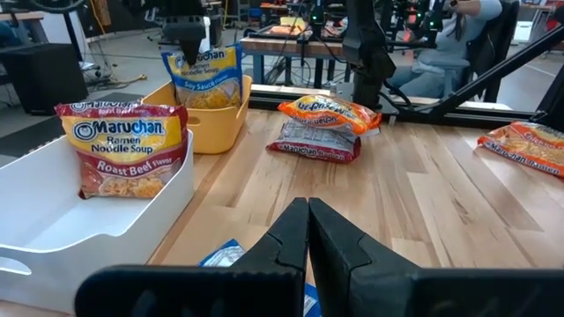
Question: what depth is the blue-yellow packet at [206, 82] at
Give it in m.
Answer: 0.481 m

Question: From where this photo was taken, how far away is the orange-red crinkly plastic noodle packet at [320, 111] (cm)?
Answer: 41.6 cm

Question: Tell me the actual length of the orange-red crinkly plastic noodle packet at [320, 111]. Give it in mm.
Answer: 152 mm

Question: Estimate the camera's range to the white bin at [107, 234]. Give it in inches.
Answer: 8.0 in

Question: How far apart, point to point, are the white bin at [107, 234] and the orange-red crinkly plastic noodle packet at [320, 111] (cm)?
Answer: 30.5 cm

